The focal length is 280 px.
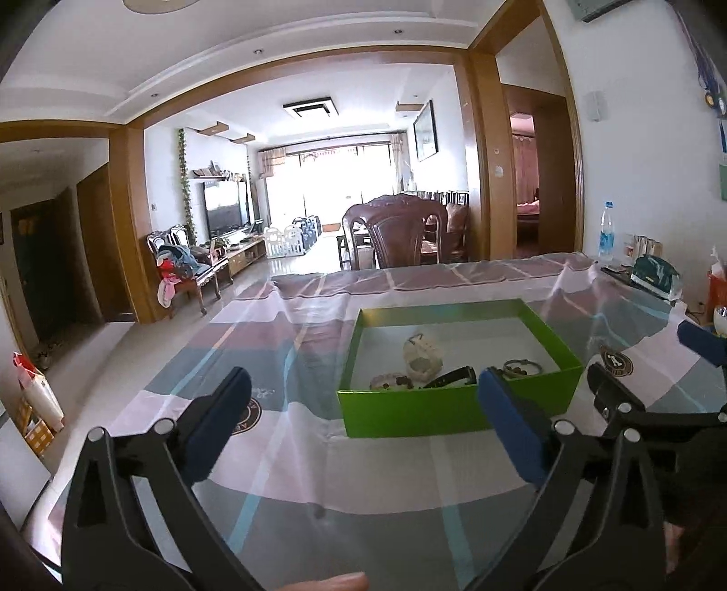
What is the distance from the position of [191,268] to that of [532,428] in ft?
10.55

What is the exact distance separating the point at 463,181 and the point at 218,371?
2972 mm

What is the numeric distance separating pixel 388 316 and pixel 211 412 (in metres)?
0.39

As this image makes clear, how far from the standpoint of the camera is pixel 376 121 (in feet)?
15.62

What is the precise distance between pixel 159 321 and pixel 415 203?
3100 mm

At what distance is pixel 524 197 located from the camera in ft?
15.37

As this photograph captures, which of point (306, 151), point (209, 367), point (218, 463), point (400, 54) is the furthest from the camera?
point (306, 151)

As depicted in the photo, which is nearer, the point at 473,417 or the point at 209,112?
the point at 473,417

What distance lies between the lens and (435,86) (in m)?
2.98

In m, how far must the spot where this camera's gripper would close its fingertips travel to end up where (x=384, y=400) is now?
0.15

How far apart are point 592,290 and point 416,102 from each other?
430.5 centimetres

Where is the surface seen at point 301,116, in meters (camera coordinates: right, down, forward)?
(-1.045, -2.875, 3.965)

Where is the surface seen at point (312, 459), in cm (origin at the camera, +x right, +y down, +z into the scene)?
(-5.4, 17.7, 24.6)

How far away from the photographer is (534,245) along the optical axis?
11.525 ft

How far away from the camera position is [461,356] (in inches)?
16.29

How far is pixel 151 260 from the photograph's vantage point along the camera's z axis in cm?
254.0

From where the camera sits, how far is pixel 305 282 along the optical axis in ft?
2.82

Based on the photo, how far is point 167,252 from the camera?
2.54 metres

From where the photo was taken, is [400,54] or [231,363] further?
[400,54]

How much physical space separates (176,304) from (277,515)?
3.45 metres

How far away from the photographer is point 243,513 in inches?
7.34

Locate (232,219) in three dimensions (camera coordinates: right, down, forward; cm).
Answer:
(-237.5, -123.7, 453.8)

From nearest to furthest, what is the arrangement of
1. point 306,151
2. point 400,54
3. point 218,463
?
point 218,463, point 400,54, point 306,151

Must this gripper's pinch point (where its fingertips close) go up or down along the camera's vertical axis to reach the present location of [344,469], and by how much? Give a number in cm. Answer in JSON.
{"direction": "down", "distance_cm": 15.3}

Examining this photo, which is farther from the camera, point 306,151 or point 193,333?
point 306,151

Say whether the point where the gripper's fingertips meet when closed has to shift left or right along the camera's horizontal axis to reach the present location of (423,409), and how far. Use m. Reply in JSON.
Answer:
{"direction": "right", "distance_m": 0.060}

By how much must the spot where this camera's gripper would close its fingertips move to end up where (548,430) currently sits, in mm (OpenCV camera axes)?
(57, 9, -66)
